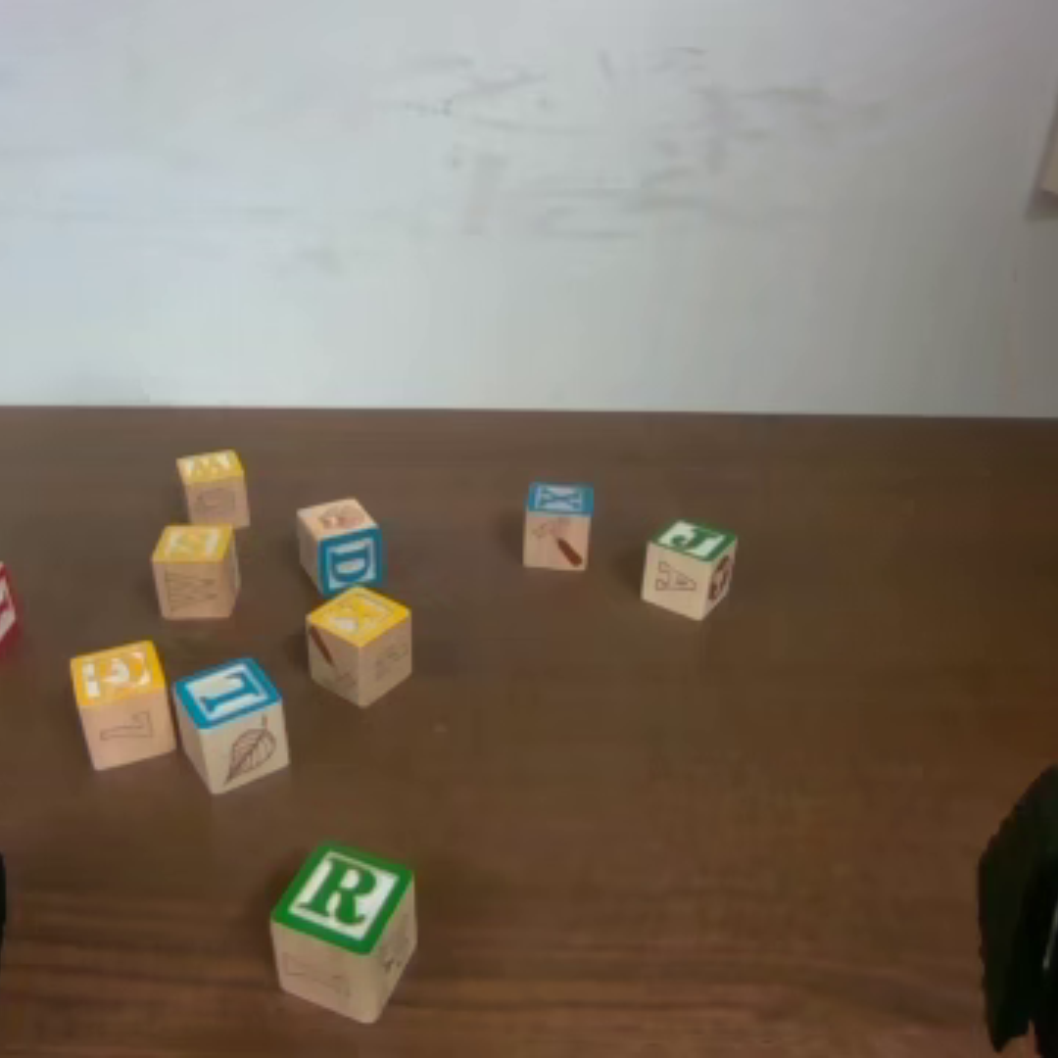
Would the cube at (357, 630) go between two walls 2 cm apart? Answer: No
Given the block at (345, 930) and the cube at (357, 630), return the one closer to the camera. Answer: Of the block at (345, 930) and the cube at (357, 630), the lower depth value goes to the block.
